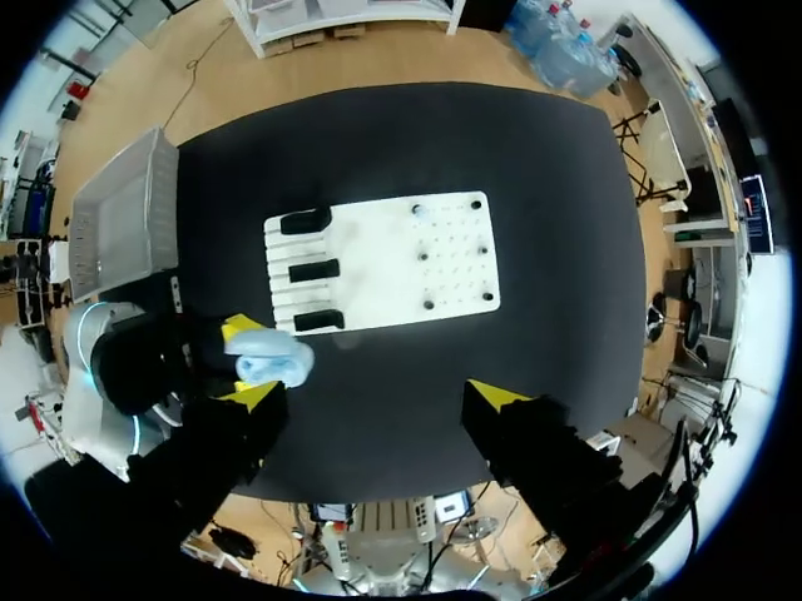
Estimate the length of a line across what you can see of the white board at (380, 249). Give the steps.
True size ≈ 15.7 cm
Opposite edges: (374, 200), (389, 324)
Size in the image = √((389 - 374)² + (324 - 200)²) = 125 px
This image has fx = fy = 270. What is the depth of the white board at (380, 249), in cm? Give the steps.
Distance from the camera = focal length · true size / size in the image = 270 · 15.7 / 125 = 33.9 cm
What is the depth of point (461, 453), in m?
0.355
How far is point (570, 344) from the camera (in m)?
0.347
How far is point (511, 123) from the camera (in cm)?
31.7
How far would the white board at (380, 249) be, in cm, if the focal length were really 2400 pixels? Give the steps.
Distance from the camera = focal length · true size / size in the image = 2400 · 15.7 / 125 = 301.4 cm
